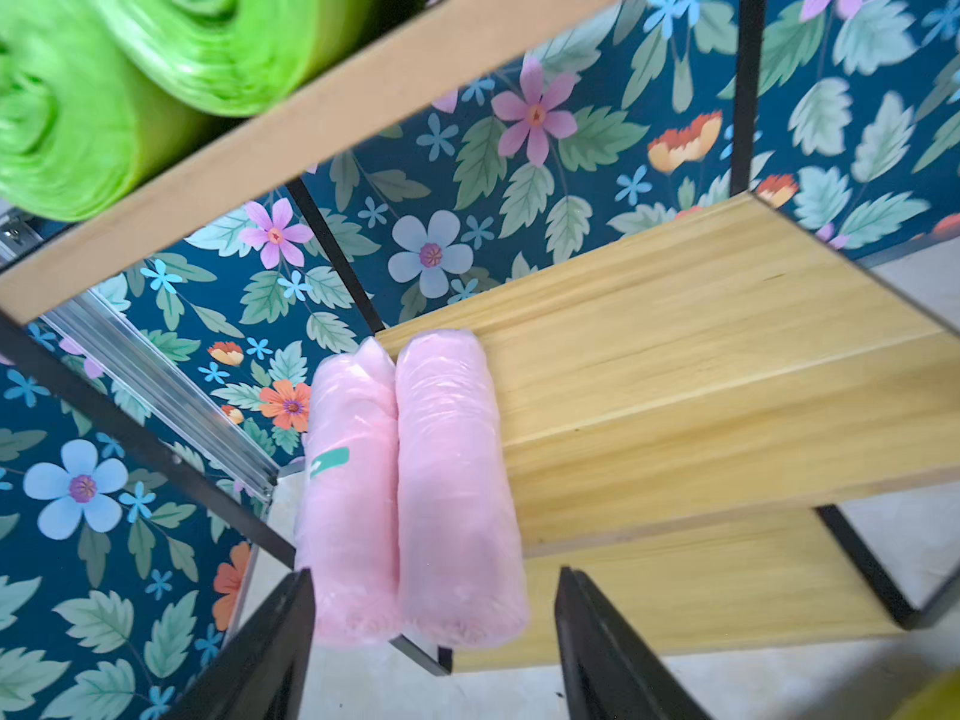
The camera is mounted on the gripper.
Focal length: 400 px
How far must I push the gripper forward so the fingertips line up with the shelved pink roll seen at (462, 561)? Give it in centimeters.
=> 2.9
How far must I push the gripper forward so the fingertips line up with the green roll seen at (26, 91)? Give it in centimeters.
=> 3.2
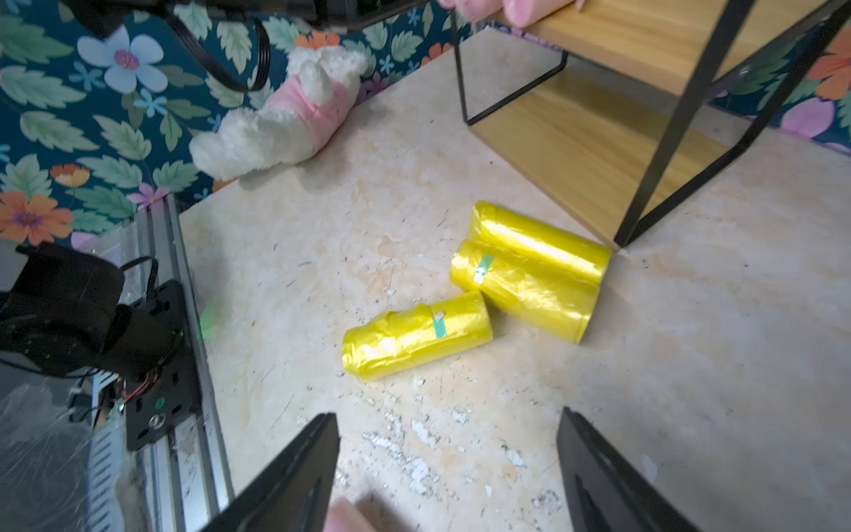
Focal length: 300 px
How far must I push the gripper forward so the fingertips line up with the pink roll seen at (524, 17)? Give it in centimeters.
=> 24.6
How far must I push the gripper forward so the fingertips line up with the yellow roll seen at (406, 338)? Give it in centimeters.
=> 14.7
